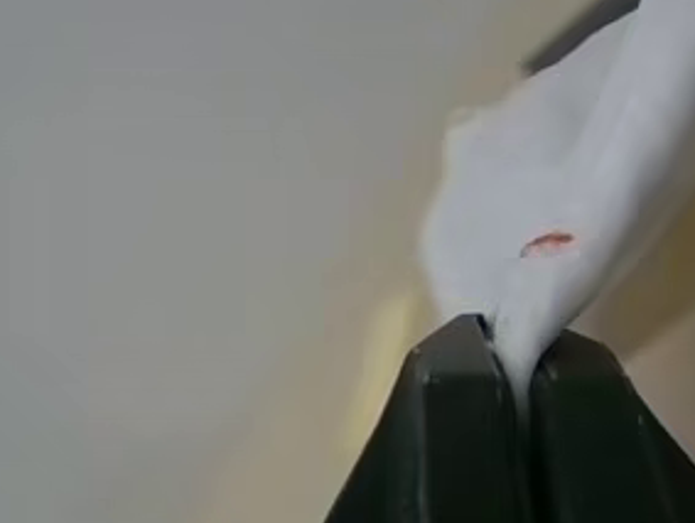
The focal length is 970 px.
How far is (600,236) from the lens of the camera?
3.28 inches

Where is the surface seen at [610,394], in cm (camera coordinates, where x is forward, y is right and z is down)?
(7.3, 2.0, 1.0)

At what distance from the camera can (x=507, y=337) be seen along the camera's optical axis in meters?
0.081

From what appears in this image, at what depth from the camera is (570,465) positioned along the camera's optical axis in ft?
0.220

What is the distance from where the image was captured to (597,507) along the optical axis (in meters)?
0.064

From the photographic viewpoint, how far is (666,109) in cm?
8.5

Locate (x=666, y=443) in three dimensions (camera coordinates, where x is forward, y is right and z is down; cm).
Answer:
(7.0, 2.3, 1.3)

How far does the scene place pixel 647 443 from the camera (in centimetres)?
6.9

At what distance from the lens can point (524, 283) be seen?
3.25 inches

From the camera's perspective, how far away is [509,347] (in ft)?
0.263

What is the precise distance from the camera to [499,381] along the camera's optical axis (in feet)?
0.244
